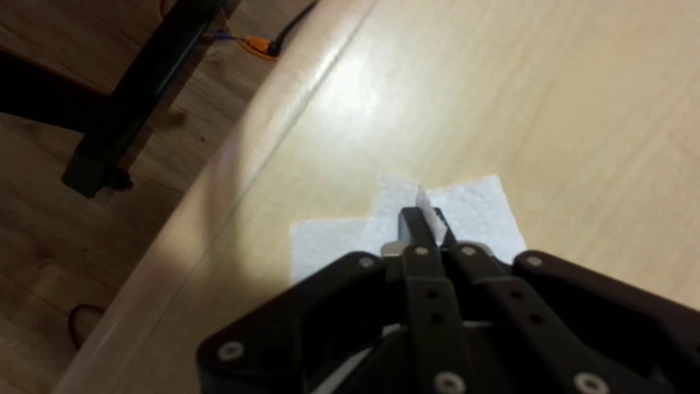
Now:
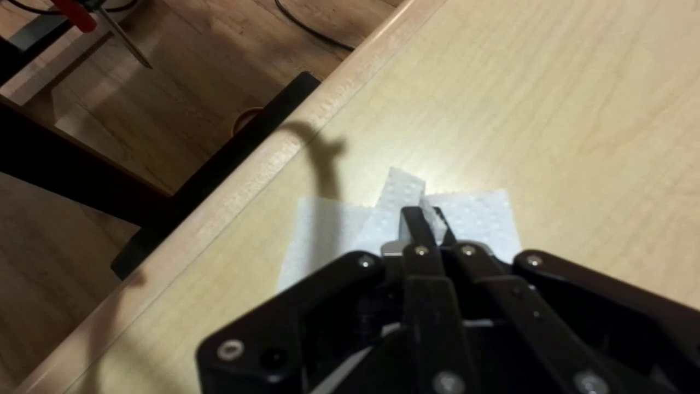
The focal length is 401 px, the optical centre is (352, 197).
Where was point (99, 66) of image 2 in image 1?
out of view
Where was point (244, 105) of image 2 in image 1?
out of view
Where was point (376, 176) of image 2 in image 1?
[440, 39]
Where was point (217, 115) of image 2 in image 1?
out of view
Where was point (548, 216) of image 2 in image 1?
[612, 64]
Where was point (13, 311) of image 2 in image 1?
out of view
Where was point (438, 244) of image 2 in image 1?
on the gripper
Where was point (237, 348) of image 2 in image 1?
on the gripper
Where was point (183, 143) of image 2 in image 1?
[102, 31]
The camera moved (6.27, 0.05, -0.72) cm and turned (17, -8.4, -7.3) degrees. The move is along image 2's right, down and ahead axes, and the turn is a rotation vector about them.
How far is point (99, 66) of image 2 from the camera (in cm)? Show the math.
In image 1: out of view, so can't triangulate
Depth ~ 121.6 cm
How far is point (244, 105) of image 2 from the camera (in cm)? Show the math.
In image 1: out of view, so can't triangulate
Depth ~ 110.9 cm
